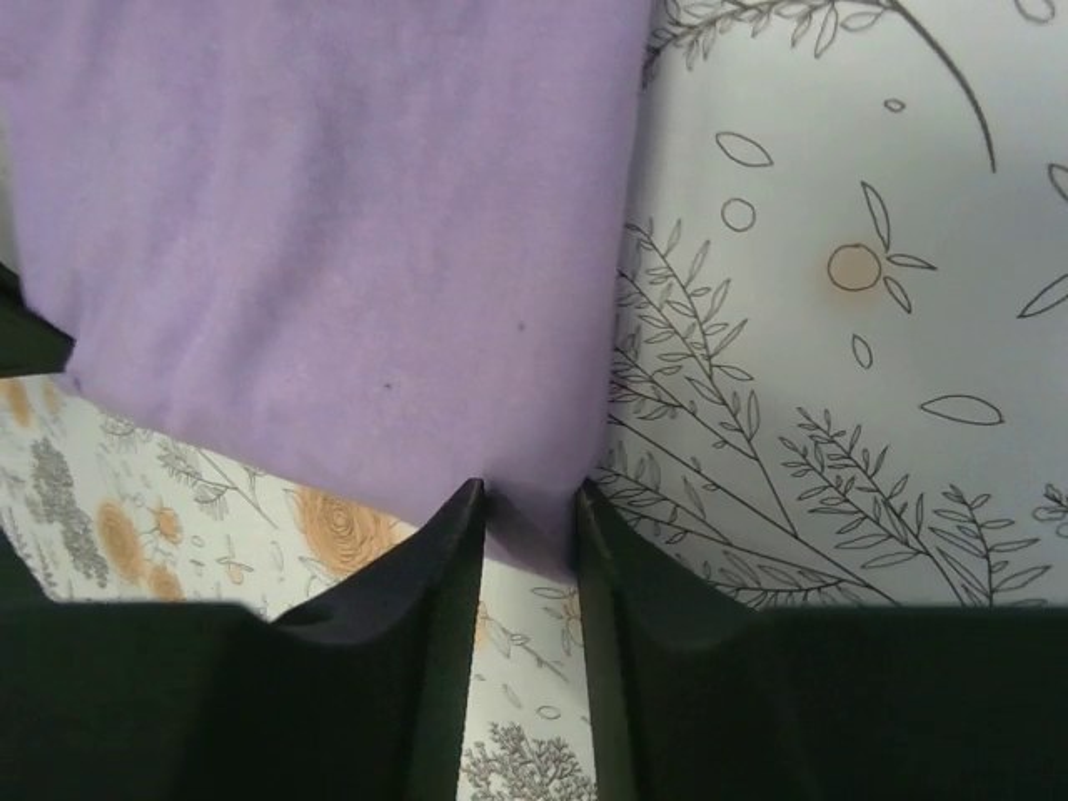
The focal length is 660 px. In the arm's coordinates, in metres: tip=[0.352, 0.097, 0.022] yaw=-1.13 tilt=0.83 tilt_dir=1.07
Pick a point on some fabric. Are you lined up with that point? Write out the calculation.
Fabric: at (324, 224)
Going straight down, the gripper lands at: (533, 489)
Gap right in the picture ≈ -0.059 m
Gap up in the picture ≈ 0.060 m
Picture right, in the arm's axes = (cos(yaw), sin(yaw)) = (cos(-1.13), sin(-1.13)) = (0.427, -0.904)
Picture up, in the arm's axes = (-sin(yaw), cos(yaw)) = (0.904, 0.427)
Move = gap right × picture right + gap up × picture up = -0.059 × (0.427, -0.904) + 0.060 × (0.904, 0.427) = (0.029, 0.079) m
New position = tip + move = (0.352, 0.097) + (0.029, 0.079) = (0.381, 0.176) m
Length of the move = √(0.029² + 0.079²) = 0.084 m
Lined up (within 0.02 m)? 0.084 ≥ 0.02, so no
